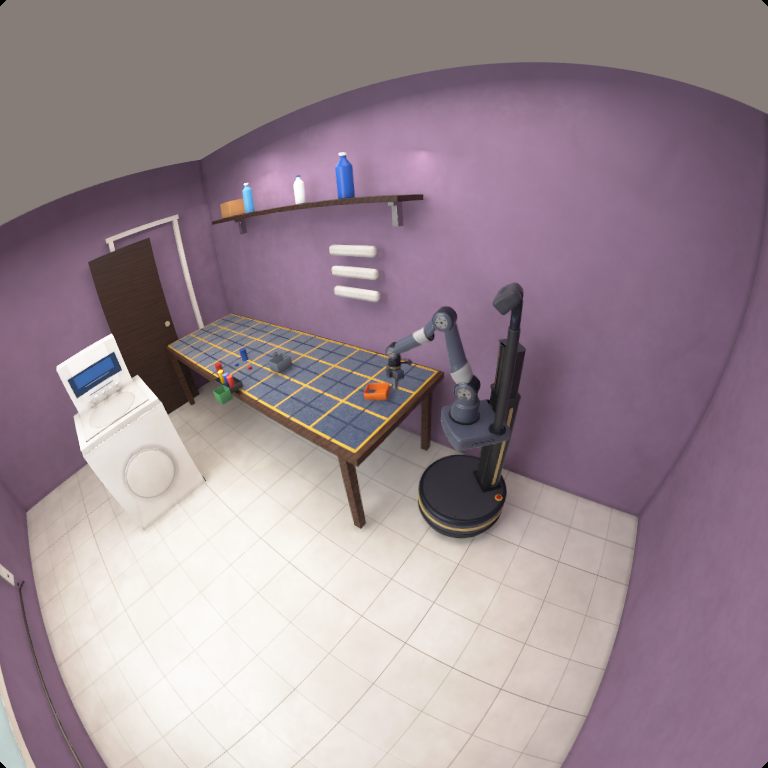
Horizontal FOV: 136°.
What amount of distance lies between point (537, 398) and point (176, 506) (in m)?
2.859

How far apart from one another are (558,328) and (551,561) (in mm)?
1452

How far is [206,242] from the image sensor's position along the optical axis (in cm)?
315.7

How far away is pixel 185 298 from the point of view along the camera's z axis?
3178 millimetres

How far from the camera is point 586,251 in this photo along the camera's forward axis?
4.348 feet

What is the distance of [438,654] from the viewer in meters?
1.298

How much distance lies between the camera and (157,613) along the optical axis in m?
1.391

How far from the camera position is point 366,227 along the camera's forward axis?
203.4 centimetres

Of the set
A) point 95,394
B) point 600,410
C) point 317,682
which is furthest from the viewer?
point 95,394

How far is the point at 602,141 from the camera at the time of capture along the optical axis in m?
0.974

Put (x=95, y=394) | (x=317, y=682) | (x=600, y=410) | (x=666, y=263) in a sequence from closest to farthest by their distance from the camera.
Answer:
(x=666, y=263) < (x=317, y=682) < (x=600, y=410) < (x=95, y=394)

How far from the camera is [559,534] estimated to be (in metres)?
1.825

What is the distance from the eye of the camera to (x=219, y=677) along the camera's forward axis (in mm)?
1124

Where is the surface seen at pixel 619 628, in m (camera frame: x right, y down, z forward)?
(1.384, 1.437, 1.157)

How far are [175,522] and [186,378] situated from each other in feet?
6.112

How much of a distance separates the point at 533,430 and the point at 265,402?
1.811 m

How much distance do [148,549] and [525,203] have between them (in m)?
3.380

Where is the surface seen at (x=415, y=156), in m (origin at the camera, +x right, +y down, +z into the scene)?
(0.184, -1.331, 1.572)

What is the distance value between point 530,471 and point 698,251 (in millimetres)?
1877

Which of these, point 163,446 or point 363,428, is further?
point 163,446

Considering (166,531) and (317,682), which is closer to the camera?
(317,682)

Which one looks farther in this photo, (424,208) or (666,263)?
(424,208)

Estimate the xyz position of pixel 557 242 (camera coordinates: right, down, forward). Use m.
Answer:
(0.892, -0.728, 1.397)
